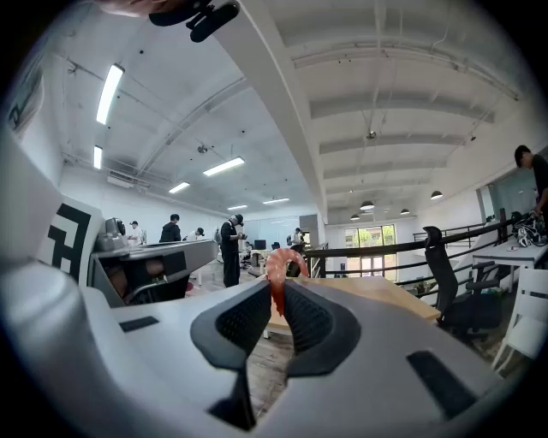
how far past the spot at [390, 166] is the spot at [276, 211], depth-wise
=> about 3.03 m
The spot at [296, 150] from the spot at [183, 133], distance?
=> about 2.65 m
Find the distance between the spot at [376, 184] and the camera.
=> about 4.92 m
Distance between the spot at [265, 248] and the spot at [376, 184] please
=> about 6.05 m
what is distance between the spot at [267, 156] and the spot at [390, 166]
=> about 4.44 m
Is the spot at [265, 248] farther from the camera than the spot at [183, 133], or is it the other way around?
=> the spot at [265, 248]
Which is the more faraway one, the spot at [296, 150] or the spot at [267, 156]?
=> the spot at [267, 156]
